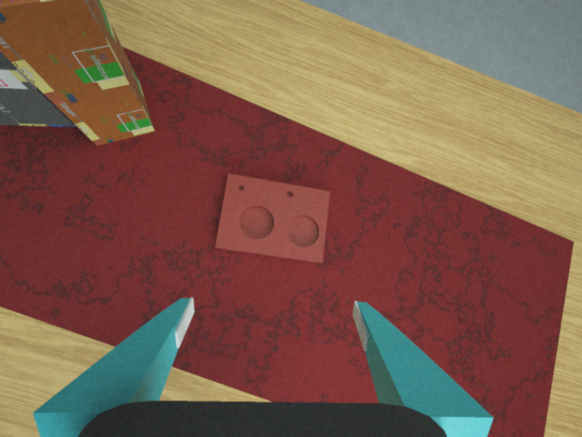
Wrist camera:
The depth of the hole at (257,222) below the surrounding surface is 8 mm.
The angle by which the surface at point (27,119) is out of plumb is 0 deg.
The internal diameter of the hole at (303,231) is 31 mm.
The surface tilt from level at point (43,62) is 90 deg.
